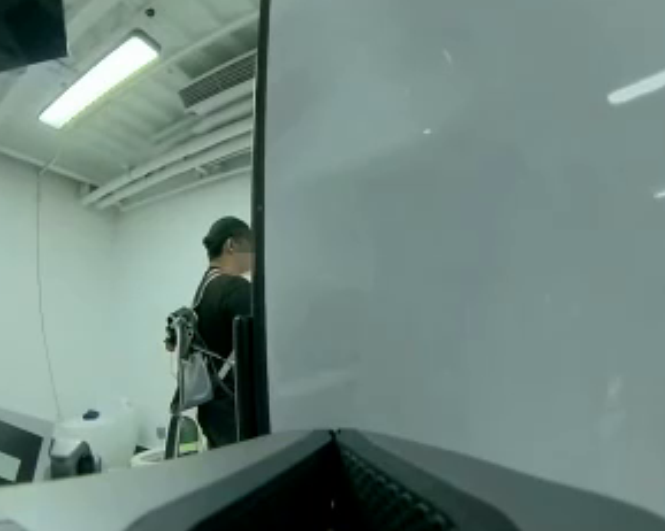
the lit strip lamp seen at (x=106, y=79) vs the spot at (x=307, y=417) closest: The spot at (x=307, y=417).
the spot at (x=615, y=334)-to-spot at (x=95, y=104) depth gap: 1911 millimetres.
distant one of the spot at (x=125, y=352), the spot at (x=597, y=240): The spot at (x=125, y=352).
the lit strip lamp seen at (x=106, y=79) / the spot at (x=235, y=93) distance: 766 millimetres.
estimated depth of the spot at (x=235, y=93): 1986 millimetres.
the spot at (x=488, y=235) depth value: 221 millimetres.
